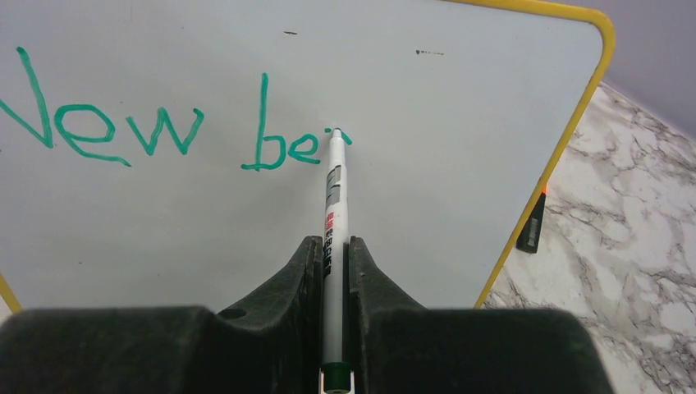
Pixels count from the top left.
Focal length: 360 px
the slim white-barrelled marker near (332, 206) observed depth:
6.1 in
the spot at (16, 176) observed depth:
7.3 in
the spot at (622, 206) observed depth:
18.3 in
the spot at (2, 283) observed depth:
8.9 in
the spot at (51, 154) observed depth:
7.1 in
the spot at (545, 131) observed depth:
8.4 in
